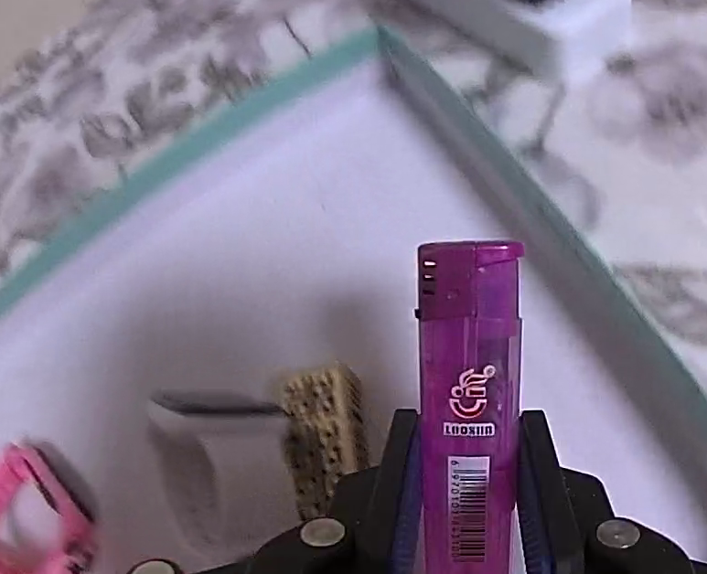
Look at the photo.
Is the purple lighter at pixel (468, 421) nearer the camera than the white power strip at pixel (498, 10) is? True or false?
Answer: True
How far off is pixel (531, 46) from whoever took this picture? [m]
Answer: It's roughly 0.189 m from the lens.
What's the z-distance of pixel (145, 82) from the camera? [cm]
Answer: Somewhere near 29.1 cm.
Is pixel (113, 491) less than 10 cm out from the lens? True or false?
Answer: False
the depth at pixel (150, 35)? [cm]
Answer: 31.8 cm, roughly.
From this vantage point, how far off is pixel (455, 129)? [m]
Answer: Roughly 0.186 m from the viewpoint.
